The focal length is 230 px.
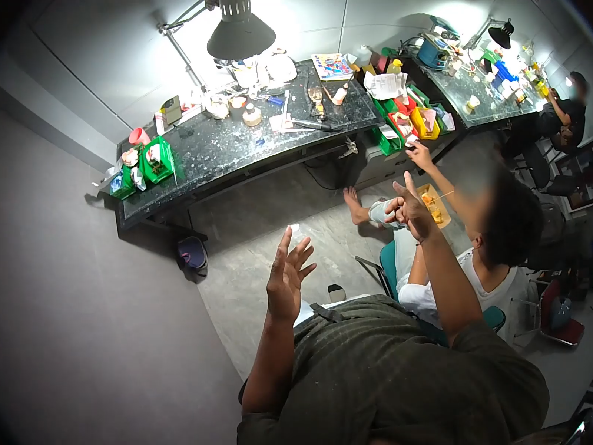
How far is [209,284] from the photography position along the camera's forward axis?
1.397 m

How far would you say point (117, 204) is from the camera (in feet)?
2.639

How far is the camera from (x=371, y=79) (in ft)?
2.868

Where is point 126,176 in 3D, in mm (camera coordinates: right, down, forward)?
(-685, -194, 722)

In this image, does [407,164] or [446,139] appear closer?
[446,139]

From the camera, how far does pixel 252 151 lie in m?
0.816

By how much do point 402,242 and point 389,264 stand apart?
128mm

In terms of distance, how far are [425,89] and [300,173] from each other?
1.579 m

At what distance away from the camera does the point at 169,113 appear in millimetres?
786

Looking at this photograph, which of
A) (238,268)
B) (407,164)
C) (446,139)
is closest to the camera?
(446,139)

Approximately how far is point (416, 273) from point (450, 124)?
2.659 ft

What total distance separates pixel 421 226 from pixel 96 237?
3.519 ft

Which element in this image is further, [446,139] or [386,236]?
[386,236]

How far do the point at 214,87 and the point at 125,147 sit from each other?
0.512 meters

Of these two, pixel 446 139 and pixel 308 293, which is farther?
pixel 308 293

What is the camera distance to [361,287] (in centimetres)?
138.3

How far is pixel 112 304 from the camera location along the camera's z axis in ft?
2.170

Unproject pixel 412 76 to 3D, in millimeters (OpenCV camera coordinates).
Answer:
(1082, -1398, 1625)

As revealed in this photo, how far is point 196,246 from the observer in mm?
1203

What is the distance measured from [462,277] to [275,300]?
373 mm

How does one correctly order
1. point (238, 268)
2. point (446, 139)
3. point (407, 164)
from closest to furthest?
point (446, 139) < point (407, 164) < point (238, 268)

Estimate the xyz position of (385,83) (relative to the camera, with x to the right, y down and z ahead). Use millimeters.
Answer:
(416, -662, 875)

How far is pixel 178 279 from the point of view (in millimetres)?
1236
